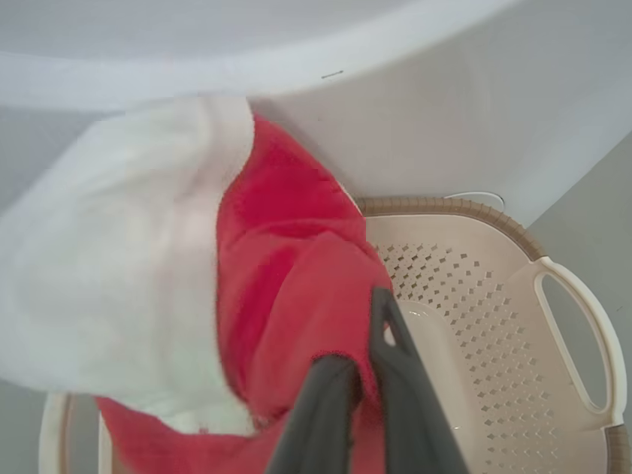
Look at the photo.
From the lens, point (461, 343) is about 28.1 centimeters away.
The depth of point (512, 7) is 15.5 centimeters.
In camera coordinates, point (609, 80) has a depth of 20.3 centimeters.
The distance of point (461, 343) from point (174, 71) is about 26.4 centimeters.
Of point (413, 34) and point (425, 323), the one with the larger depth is point (425, 323).
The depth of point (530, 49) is 17.7 centimeters.
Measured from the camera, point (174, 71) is 18.1 centimeters away.
